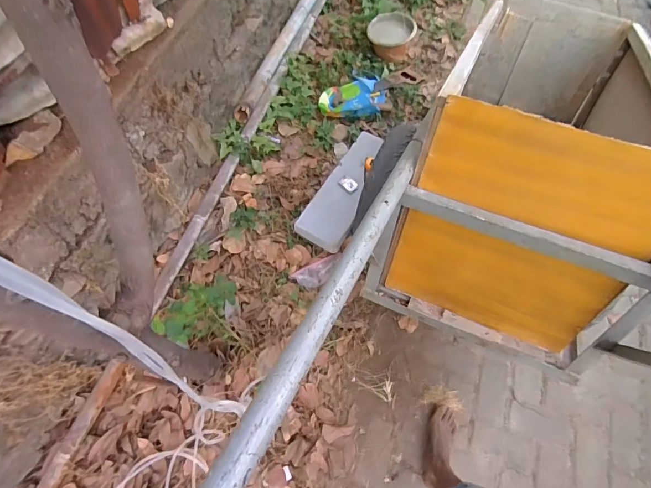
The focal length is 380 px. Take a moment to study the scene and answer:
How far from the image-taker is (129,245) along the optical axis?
0.579m

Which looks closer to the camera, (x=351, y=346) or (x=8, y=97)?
(x=8, y=97)

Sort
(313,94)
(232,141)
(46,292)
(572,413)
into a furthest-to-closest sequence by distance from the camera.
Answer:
(313,94), (232,141), (572,413), (46,292)

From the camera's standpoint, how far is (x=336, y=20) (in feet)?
6.421

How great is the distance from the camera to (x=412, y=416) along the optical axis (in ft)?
4.213

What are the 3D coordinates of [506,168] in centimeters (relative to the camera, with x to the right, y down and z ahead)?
(34.6, -14.5, 70.6)

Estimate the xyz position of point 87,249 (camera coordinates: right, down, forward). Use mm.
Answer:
(-722, 13, 1167)

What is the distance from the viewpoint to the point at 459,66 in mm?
789

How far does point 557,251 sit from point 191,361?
0.862 m

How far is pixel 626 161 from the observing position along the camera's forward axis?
594 mm

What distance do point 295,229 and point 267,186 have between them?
0.781ft

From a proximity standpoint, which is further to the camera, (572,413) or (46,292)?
(572,413)

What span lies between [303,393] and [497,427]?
0.646 meters

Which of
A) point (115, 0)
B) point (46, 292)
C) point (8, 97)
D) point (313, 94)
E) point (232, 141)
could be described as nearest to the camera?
point (46, 292)

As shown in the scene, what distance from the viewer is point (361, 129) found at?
5.633ft

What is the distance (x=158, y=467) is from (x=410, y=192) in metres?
1.131

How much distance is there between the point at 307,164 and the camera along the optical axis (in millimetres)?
1679

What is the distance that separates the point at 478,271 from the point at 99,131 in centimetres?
78.5

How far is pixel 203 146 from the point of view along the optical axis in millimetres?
1503

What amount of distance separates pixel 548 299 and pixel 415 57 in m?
1.556

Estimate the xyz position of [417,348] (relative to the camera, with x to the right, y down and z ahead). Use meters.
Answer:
(0.331, 0.371, 1.374)

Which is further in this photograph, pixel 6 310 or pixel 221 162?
pixel 221 162

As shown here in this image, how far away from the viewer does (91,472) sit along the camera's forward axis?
3.992 feet
